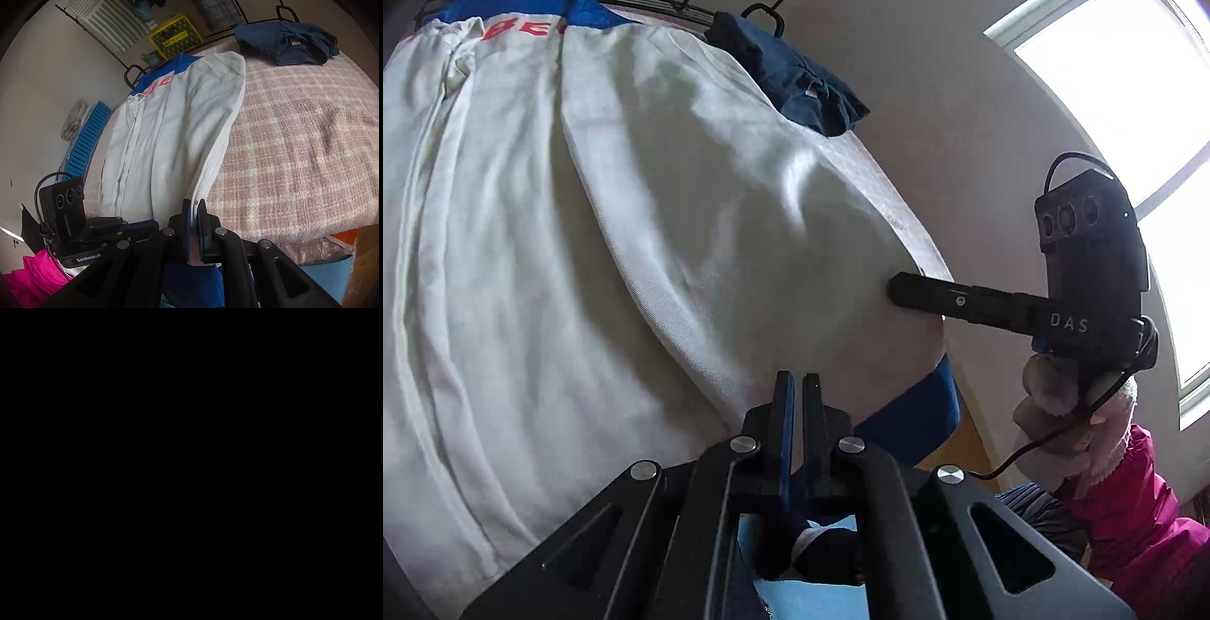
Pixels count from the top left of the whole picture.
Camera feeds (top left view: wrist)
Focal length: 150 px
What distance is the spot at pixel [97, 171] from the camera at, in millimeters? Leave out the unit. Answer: 520
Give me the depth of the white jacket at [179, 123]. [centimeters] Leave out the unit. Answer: 30.2
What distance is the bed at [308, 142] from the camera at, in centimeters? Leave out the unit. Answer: 15.9
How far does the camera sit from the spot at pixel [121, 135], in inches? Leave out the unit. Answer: 16.8
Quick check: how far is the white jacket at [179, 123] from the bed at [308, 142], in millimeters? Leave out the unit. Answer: 247
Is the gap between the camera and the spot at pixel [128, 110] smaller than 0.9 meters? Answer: yes
